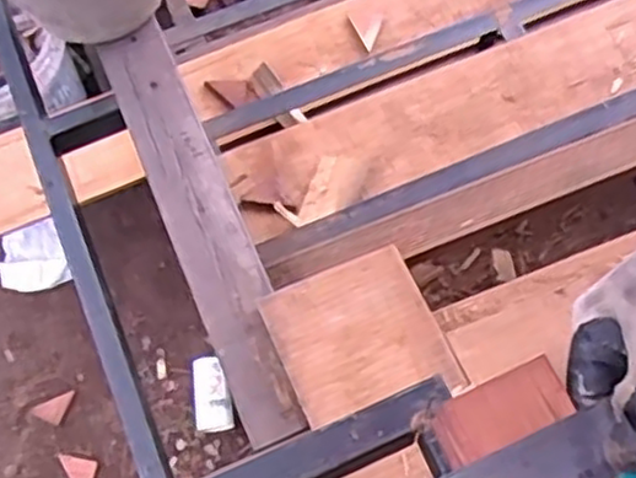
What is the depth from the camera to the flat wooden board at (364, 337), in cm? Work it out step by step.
Opposite edges: (390, 246), (453, 392)
Actual size across the line of sight ≈ 18.3 cm
Size in pixels = √((453 - 390)² + (392 - 246)²) = 159 px
Focal length ≈ 830 px
Depth = focal length · actual size / size in pixels = 830 · 18.3 / 159 = 95.5 cm
